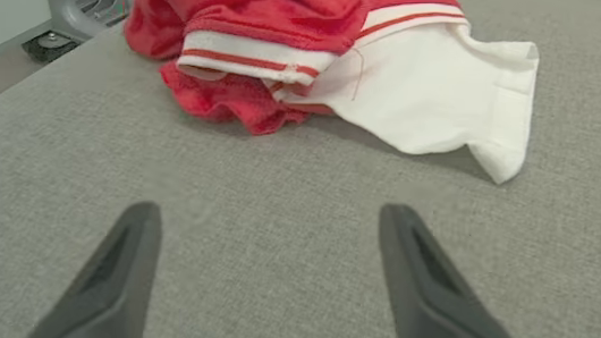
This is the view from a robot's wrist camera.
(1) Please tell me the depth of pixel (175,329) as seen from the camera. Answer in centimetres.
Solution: 19 centimetres
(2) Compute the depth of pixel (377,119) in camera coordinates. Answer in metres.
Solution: 0.27 metres
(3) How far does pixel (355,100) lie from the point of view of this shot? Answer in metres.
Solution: 0.27 metres
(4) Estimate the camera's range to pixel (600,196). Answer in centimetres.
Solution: 26 centimetres
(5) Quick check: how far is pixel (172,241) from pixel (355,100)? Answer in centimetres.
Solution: 11 centimetres
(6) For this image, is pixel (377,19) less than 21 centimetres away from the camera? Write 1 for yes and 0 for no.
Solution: 0
